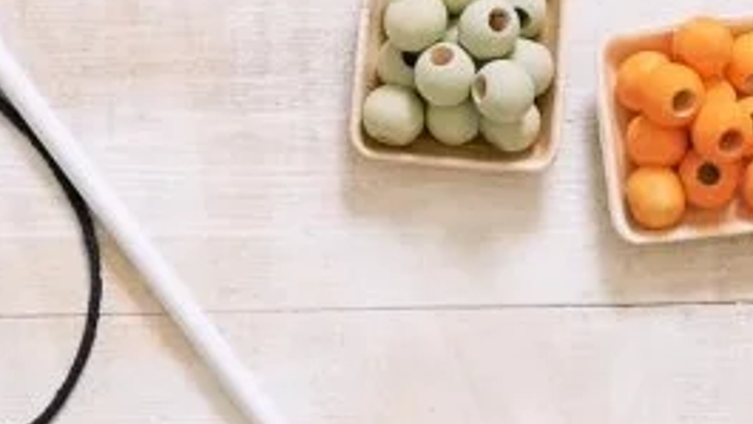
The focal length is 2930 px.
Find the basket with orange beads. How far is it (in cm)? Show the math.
Pixel: (706, 132)
Edges: (700, 18), (711, 234)
Span in pixels = sqrt((711 - 700)^2 + (234 - 18)^2) = 216 px
Actual span ≈ 8.5 cm
Distance from the camera = focal length * actual span / span in pixels = 2930 * 8.5 / 216 = 115.3 cm
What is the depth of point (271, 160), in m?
1.186
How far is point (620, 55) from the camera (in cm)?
116.7
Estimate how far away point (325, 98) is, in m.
1.190
